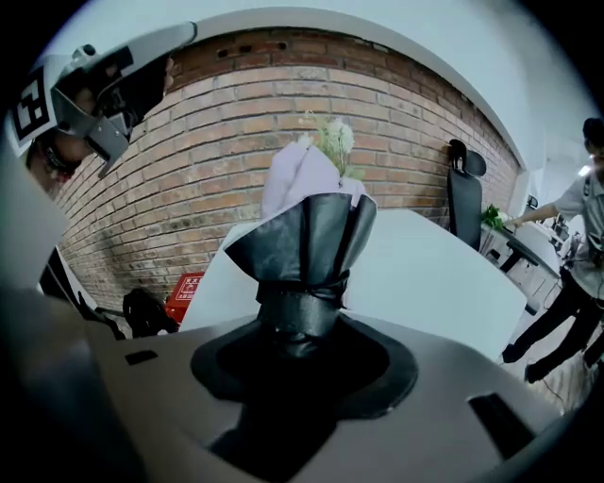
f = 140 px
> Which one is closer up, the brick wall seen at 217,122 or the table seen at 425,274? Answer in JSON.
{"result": "table"}
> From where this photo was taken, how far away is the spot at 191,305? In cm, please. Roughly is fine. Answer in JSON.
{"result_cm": 21}
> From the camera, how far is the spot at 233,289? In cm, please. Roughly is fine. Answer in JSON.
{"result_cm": 25}
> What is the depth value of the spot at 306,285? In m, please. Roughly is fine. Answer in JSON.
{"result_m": 0.08}
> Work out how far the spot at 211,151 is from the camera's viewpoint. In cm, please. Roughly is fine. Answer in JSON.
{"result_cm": 37}
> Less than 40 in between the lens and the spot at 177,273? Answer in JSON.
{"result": true}
